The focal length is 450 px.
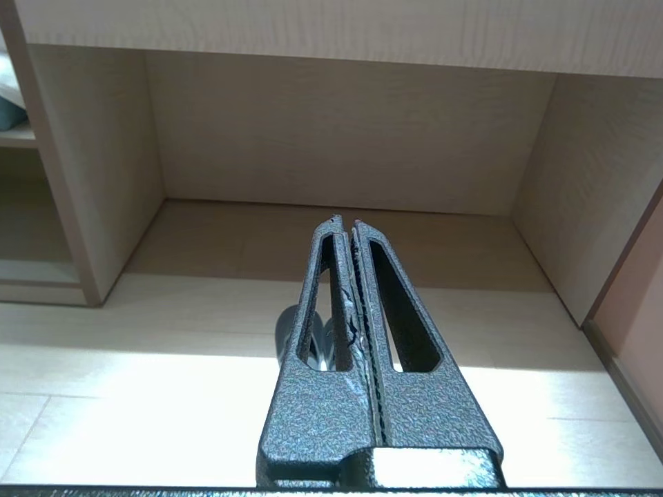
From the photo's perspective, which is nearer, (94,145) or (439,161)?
(94,145)

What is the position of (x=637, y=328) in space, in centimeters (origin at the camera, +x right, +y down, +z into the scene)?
(64.2, 16.9, 95.1)

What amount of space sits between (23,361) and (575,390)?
1194 mm

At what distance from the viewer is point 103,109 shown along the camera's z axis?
1.012 m

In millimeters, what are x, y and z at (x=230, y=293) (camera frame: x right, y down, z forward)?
(-265, 114, 1144)

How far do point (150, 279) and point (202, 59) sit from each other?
0.618m

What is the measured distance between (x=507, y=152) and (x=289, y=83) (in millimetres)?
710

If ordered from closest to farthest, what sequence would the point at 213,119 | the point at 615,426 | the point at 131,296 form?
1. the point at 615,426
2. the point at 131,296
3. the point at 213,119

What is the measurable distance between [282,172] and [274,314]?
1.760 ft

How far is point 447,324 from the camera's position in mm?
1104

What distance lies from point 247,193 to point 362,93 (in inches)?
19.37

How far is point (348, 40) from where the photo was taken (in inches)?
28.79

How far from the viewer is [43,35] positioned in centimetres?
72.3

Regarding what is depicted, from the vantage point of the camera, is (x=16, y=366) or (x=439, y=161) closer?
(x=16, y=366)

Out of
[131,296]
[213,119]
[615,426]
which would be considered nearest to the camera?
[615,426]

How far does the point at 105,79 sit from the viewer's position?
1.010 metres

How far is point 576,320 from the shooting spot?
3.734ft

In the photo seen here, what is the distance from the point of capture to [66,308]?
1.062 metres

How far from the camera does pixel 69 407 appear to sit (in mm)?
847

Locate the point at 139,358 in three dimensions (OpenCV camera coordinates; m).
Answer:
(-0.425, 0.242, 0.959)

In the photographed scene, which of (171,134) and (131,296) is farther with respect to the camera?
(171,134)

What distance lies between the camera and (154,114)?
4.343 ft

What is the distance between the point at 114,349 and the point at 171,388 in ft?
0.592
